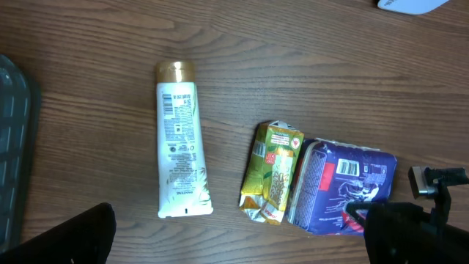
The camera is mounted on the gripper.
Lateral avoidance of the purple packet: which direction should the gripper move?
left
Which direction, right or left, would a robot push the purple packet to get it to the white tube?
left
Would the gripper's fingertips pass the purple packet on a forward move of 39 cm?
Yep.
